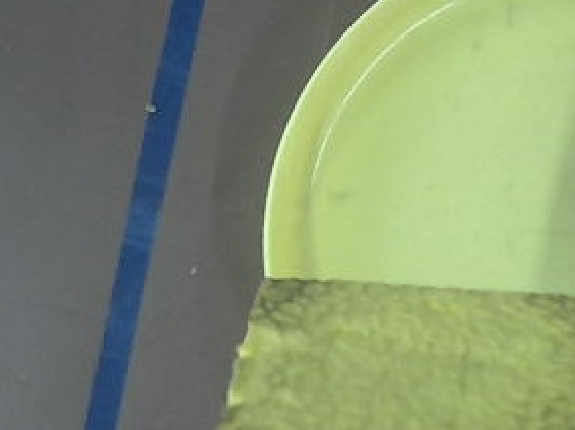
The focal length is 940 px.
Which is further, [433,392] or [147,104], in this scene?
[147,104]

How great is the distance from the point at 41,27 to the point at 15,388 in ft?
0.380

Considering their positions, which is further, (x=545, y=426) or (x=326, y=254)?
(x=326, y=254)

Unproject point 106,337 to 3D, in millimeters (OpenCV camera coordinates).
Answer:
(-58, 40, 307)

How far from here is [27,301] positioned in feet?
1.005

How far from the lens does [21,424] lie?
0.311 meters

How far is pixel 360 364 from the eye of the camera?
13.6 cm

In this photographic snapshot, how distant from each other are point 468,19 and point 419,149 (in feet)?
0.141

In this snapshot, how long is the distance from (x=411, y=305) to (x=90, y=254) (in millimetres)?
173

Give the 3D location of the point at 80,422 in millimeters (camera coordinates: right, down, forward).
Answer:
(-67, 68, 310)

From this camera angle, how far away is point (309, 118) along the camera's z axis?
11.33 inches

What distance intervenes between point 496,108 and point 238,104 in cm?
8.1

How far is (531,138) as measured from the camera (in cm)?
29.3

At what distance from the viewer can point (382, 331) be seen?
0.144 m

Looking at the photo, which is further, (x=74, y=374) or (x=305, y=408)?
(x=74, y=374)

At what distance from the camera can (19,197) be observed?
30.3 cm

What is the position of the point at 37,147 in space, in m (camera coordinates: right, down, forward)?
(-0.078, -0.021, 0.301)

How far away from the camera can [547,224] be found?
0.970ft

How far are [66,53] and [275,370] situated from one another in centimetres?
18.9

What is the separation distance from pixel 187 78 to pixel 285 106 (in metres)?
0.032

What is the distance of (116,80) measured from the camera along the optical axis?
0.298 meters
